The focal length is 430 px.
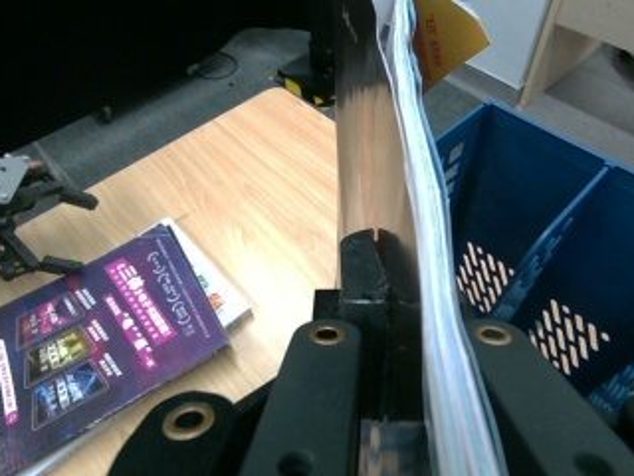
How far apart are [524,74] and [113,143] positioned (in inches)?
60.23

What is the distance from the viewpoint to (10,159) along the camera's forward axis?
0.46 metres

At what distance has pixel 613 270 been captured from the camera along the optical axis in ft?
0.89

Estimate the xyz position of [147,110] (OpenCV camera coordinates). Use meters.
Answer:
(-0.677, -0.514, 1.773)

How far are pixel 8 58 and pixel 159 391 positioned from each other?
134.5cm

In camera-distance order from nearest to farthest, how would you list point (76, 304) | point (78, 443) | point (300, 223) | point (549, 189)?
point (549, 189) → point (78, 443) → point (76, 304) → point (300, 223)

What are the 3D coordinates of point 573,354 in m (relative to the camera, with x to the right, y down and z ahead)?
(0.218, 0.099, 0.350)

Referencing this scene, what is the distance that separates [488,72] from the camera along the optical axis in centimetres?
158.8

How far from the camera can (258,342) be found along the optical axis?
0.48 metres

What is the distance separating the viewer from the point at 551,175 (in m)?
0.26

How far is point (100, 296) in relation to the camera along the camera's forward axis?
498 millimetres

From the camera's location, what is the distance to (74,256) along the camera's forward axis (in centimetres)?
57.6

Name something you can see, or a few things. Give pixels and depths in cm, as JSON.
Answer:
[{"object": "purple book", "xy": [76, 336], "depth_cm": 47.0}]

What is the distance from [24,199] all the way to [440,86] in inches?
61.17

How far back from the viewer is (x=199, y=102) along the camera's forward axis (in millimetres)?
1779

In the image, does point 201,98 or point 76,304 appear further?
point 201,98

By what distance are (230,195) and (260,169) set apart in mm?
61

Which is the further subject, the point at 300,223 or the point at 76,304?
the point at 300,223
